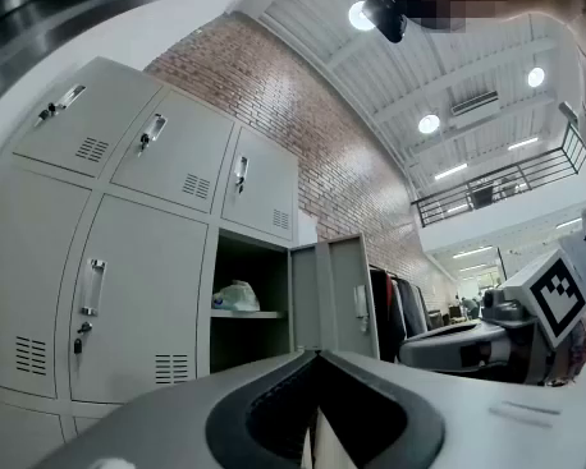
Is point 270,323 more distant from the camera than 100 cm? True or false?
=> false
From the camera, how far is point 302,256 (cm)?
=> About 63.6 cm from the camera.
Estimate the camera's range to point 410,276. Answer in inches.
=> Its depth is about 111.5 in.
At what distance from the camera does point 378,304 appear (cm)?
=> Approximately 101.6 cm.
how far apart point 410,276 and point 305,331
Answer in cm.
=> Best guess: 302.9 cm.
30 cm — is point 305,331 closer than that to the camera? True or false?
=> false
